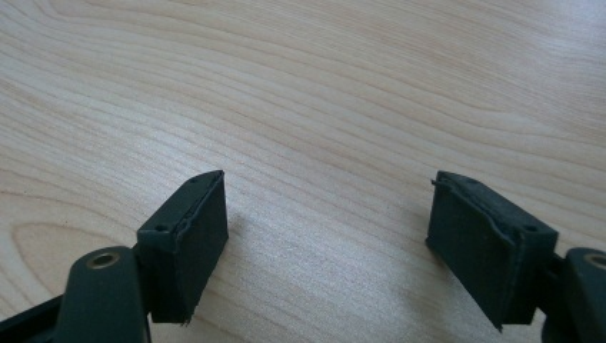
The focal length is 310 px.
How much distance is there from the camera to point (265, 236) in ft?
0.339

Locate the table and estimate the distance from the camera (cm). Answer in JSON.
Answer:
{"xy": [322, 86], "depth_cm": 13.7}

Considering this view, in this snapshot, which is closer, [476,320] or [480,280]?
[480,280]

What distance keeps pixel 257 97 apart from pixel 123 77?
6.3 centimetres

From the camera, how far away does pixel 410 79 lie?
0.139 metres

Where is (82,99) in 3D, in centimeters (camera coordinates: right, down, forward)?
(-9.5, -3.1, 13.3)

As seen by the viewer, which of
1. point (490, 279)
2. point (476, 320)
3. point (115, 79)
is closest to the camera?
point (490, 279)

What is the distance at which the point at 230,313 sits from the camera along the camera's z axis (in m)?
0.092

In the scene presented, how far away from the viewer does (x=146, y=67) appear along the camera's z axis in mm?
143

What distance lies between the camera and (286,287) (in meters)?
0.095

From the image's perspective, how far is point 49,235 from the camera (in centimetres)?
10.3

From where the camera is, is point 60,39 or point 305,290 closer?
point 305,290

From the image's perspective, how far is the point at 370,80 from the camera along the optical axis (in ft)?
0.456

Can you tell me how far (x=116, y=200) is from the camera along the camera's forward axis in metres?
0.109

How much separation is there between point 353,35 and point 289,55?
0.035 metres

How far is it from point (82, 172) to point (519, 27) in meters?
0.211

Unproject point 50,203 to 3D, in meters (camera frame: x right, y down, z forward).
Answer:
(-0.089, 0.011, 0.109)

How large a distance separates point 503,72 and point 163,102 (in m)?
0.153
